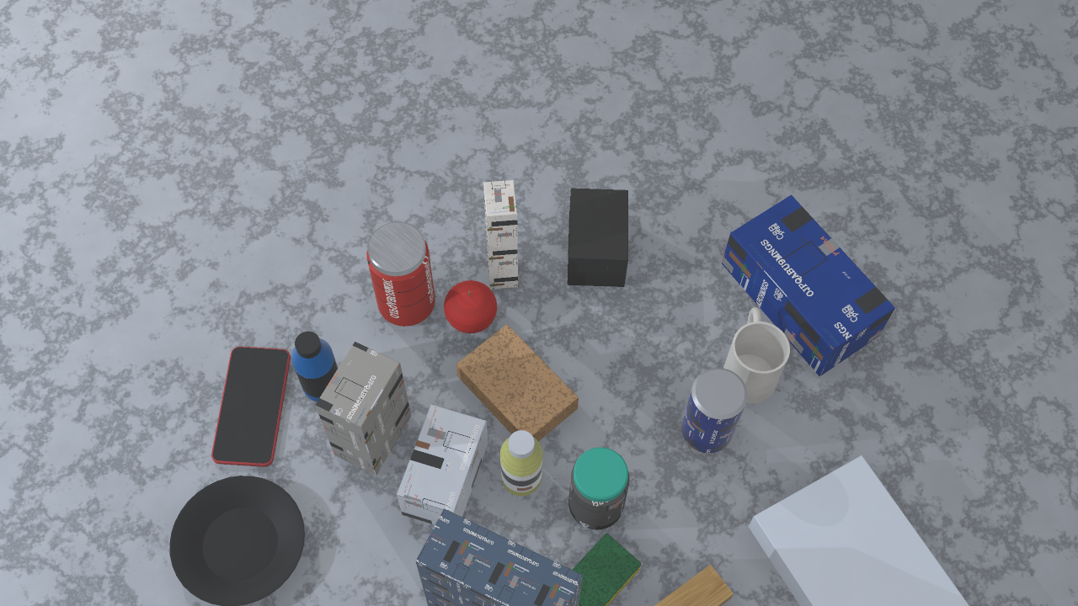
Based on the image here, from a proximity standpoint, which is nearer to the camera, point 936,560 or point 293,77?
point 936,560

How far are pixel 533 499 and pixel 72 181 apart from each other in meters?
0.788

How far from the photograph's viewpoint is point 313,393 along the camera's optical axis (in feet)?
5.216

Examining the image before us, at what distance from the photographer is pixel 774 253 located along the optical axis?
1.623 m

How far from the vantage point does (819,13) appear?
1.910 meters

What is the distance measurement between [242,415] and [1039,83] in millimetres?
1225

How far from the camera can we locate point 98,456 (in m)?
1.577

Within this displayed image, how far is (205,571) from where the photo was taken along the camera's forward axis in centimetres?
150.5

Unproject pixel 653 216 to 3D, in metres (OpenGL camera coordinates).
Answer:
(0.158, 0.119, -1.744)

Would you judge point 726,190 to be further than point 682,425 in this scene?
Yes

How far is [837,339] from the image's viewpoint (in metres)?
1.568

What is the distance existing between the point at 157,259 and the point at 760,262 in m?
0.801

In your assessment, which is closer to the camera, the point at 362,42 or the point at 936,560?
the point at 936,560

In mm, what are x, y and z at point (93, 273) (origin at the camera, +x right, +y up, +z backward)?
(-595, 40, -1695)

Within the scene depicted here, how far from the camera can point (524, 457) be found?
146.7 centimetres

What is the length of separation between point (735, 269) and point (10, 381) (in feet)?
3.116

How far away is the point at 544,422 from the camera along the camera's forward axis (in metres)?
1.561
